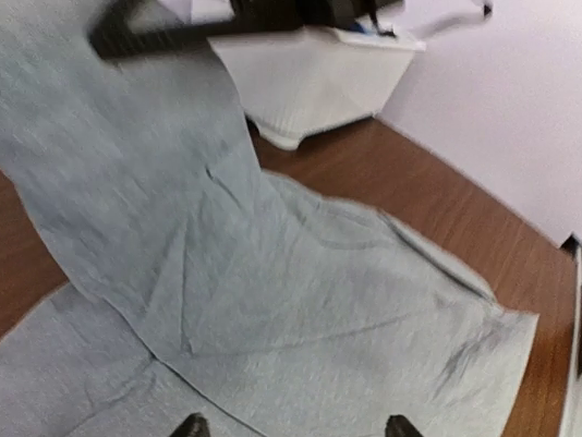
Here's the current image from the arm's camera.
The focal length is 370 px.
Q1. Give me the depth of the spot at (72, 404).
A1. 7.6 inches

Q2. What's the distance to the spot at (422, 294) from the camera position?
A2. 13.2 inches

Q3. nearer the camera? the spot at (356, 293) or the spot at (46, 317)
A3. The spot at (46, 317)

Q4. Which one is deeper in the image, the spot at (360, 165) or the spot at (179, 281)?
A4. The spot at (360, 165)

Q5. i need the depth for the spot at (409, 326)
A5. 11.9 inches

Q6. Estimate the true distance between the spot at (46, 317) and the spot at (72, 404).
A6. 2.9 inches

